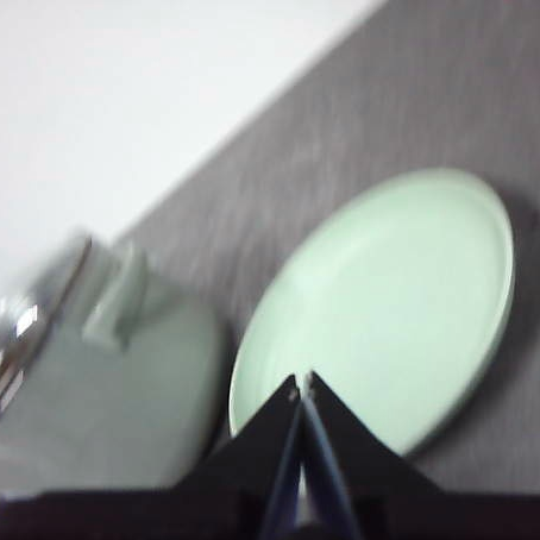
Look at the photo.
How far does the arm still need to advance before the fingertips are even with the plate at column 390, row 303? Reply in plain English.
The forward offset of the plate from the gripper's fingertips along the tool axis is 175 millimetres.

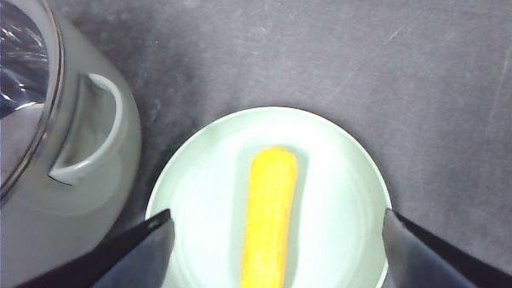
How far does the arm still need to advance before the fingertips are even with the corn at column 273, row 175? Reply in plain English.
The forward offset of the corn from the gripper's fingertips along the tool axis is 164 millimetres.

